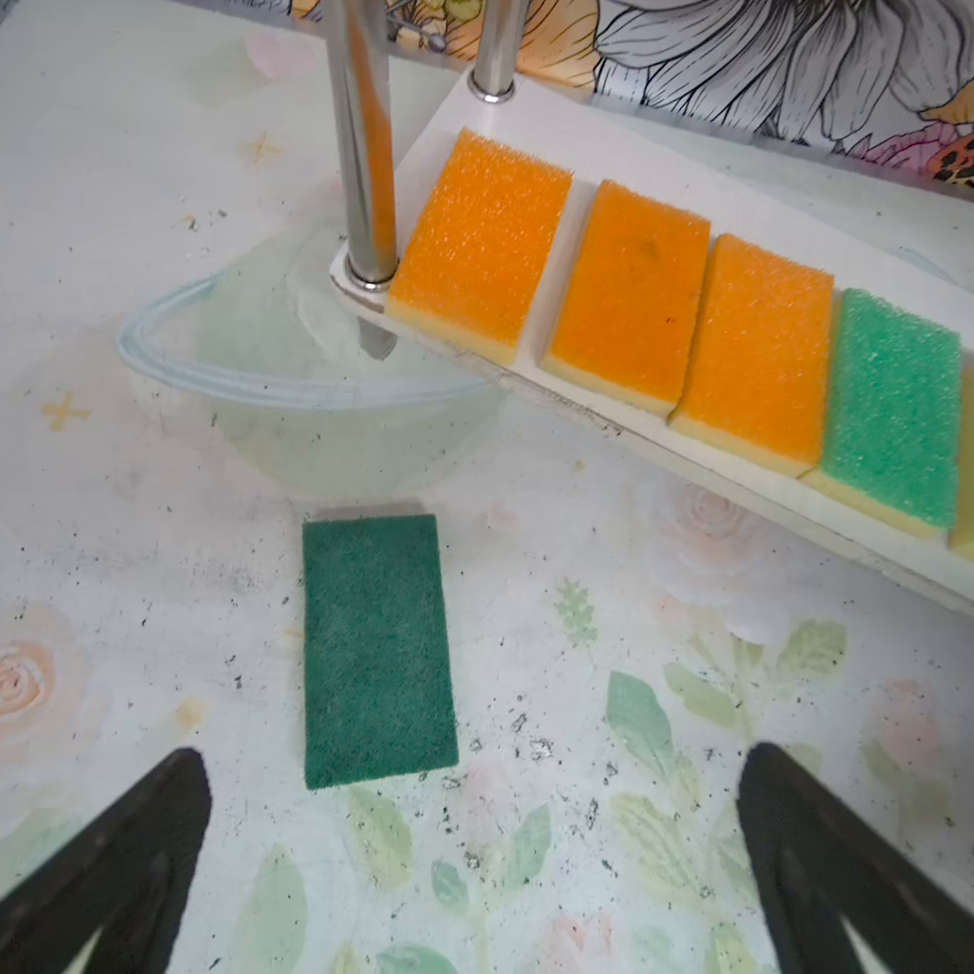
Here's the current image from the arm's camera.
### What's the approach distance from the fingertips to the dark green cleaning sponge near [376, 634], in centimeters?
about 14.5 centimetres

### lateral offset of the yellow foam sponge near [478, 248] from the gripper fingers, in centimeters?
right by 0.4 centimetres

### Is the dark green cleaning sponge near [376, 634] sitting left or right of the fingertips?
left

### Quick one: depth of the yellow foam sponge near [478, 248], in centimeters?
about 27.8 centimetres

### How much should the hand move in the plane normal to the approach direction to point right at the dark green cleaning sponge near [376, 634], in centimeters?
left by 4.7 centimetres, then down by 10.0 centimetres

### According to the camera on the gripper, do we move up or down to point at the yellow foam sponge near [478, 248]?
up

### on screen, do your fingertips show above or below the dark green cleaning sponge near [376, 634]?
below

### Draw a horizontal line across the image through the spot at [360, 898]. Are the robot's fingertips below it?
no

